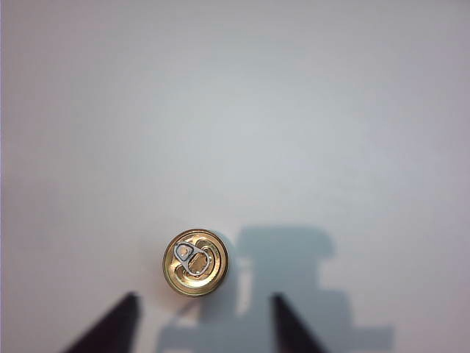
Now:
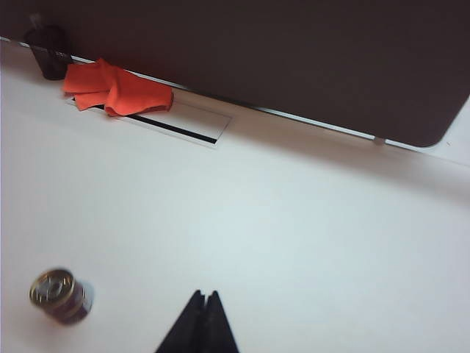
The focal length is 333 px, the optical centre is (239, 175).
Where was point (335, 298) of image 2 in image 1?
[327, 134]
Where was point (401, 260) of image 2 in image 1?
[423, 78]
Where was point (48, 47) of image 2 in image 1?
out of view
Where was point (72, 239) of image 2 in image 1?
out of view
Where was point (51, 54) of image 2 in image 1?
out of view
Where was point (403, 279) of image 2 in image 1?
[424, 103]
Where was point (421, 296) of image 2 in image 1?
[448, 123]
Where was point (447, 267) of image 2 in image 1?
out of view
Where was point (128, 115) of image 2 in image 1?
out of view
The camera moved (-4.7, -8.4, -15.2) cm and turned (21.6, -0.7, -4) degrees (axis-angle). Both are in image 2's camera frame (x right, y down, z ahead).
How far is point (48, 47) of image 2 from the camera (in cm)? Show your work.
Same point in image 1: out of view, so can't triangulate
Estimated depth ~ 79.0 cm
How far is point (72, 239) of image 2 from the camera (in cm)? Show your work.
Same point in image 1: out of view, so can't triangulate
Estimated depth ~ 55.2 cm
